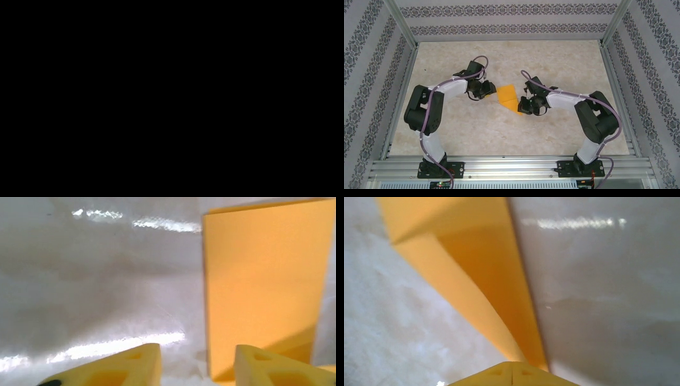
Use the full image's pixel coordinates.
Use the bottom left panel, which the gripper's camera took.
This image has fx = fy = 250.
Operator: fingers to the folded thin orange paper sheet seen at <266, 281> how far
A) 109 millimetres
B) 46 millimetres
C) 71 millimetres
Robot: C
